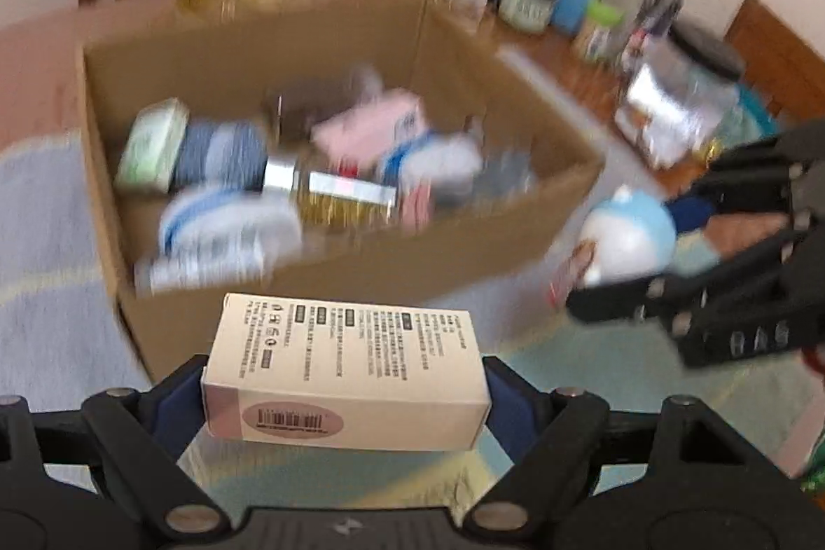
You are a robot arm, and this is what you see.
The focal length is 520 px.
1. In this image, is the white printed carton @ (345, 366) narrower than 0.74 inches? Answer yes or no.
No
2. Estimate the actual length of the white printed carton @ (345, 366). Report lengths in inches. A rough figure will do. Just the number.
3
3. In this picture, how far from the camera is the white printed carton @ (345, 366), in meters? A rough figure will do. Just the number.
0.13
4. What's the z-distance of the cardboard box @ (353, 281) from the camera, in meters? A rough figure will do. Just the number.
0.25
